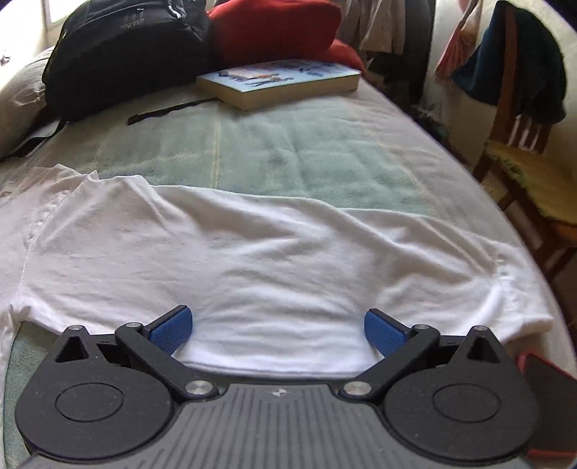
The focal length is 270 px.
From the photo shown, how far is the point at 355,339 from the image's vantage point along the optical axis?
5.37 inches

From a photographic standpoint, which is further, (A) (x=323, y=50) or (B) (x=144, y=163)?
(A) (x=323, y=50)

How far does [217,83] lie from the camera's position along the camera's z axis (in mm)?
370

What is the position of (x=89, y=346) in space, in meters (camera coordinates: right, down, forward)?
(-0.061, 0.032, 0.066)

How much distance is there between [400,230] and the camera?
7.33 inches

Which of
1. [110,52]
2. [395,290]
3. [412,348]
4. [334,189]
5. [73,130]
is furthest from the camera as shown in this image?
[73,130]

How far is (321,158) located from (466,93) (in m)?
0.751

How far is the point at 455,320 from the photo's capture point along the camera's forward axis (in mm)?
141

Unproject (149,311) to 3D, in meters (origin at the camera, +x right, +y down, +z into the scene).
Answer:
(-0.076, 0.038, 0.141)

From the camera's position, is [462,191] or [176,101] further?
[176,101]

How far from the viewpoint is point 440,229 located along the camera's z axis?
0.187 metres

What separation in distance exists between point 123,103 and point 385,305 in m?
0.544

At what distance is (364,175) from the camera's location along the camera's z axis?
0.780 feet

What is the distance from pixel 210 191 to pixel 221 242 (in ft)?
0.164

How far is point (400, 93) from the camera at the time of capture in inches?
58.45

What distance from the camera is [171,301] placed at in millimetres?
147

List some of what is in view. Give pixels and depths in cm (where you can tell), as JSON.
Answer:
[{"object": "white sleeve", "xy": [252, 260], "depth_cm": 16.9}, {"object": "wooden chair", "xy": [522, 152]}]

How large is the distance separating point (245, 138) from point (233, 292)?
0.639 ft
